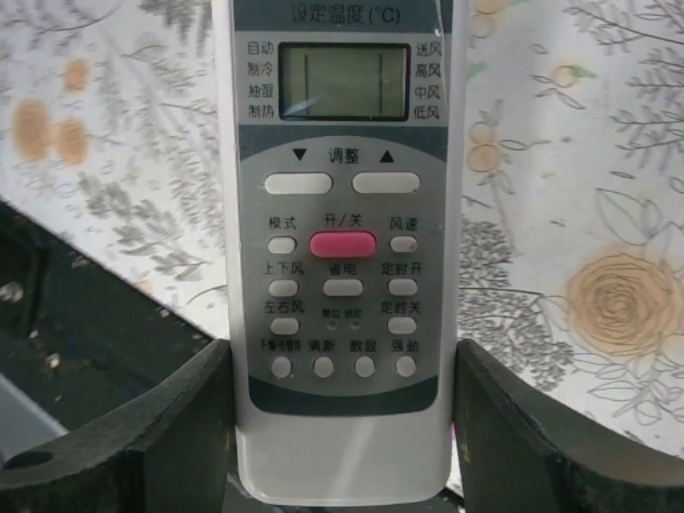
So is the spot at pixel <566, 35> further from the camera than 12 inches, would you say?
no

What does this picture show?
A white and grey remote control with Chinese labels is held between two dark gripper fingers above a floral-patterned surface.

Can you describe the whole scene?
Two dark gripper jaws reach in from the bottom corners on either side of a white and grey remote control, which has a small screen, pale buttons, one pink button and Chinese labels. Behind it is a white surface printed with orange flowers and grey leafy sprigs. A dark, speckled area is visible at the lower left.

